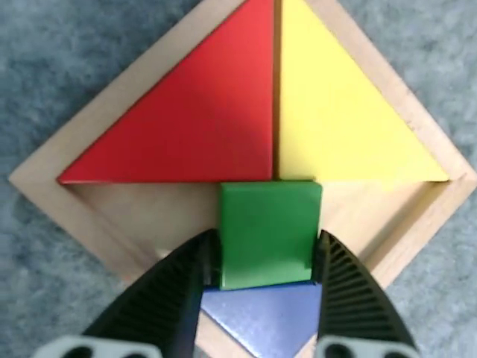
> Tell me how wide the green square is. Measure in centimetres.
3.3
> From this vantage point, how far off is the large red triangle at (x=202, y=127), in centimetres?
11.1
